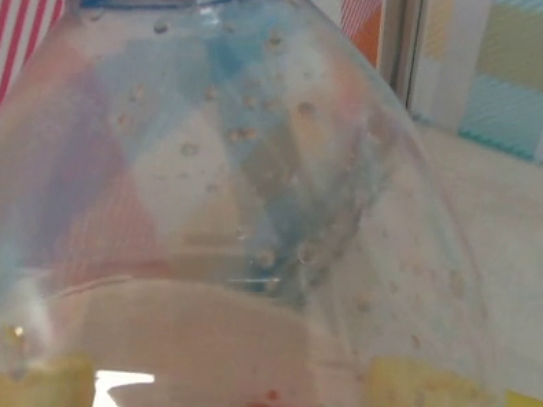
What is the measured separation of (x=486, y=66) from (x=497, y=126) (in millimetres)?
81

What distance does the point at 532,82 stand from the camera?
1.893 ft

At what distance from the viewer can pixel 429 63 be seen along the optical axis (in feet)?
2.069

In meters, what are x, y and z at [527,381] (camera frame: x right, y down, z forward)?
(0.216, 0.151, 0.477)

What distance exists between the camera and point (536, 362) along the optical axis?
1.596ft

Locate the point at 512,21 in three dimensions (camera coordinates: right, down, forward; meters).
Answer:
(0.237, -0.180, 0.542)

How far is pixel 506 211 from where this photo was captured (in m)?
0.585

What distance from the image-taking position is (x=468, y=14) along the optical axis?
0.562 meters

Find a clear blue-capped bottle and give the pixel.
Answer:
(209, 195)

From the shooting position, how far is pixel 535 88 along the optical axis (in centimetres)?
58.0

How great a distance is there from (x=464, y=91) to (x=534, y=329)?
273 millimetres

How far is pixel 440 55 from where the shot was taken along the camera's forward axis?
615 millimetres

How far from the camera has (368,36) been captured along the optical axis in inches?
22.30
